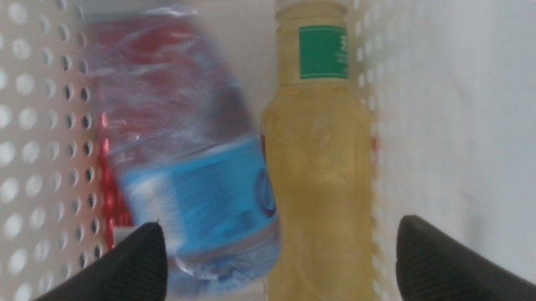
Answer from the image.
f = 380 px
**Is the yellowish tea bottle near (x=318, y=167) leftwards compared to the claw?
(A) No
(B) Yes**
(A)

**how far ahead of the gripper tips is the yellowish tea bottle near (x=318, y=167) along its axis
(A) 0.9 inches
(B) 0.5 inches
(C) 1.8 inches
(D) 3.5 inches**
(D)

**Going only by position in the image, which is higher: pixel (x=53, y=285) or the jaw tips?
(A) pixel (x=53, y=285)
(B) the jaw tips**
(B)

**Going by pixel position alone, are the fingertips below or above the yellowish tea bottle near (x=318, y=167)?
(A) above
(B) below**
(B)

